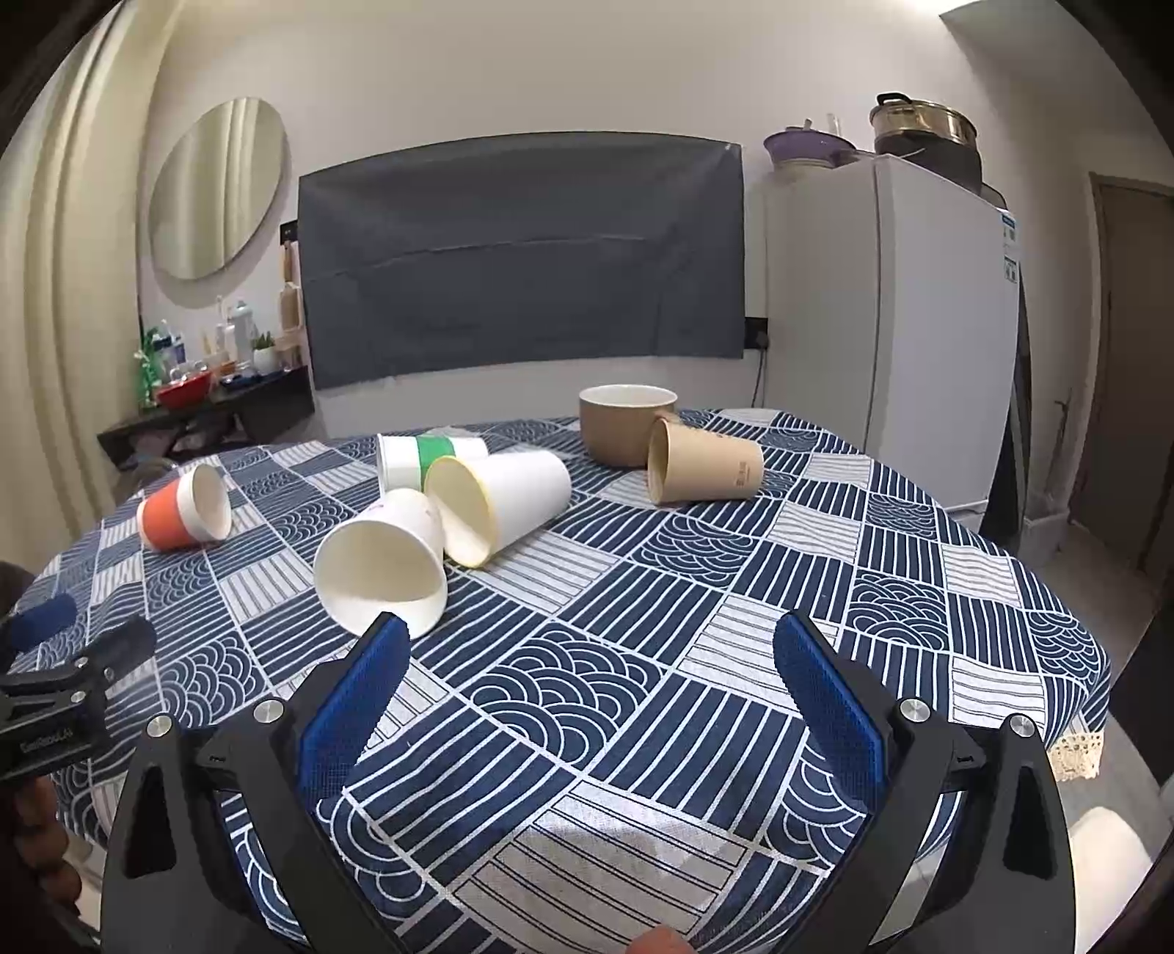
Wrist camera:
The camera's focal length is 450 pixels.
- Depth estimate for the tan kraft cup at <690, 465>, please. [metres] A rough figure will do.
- It's 0.35 metres away.
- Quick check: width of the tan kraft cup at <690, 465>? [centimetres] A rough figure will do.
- About 6 centimetres, judging by the image.
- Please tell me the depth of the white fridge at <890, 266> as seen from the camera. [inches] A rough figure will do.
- It's about 23 inches away.
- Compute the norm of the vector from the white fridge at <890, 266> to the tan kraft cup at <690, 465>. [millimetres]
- About 645 millimetres apart.
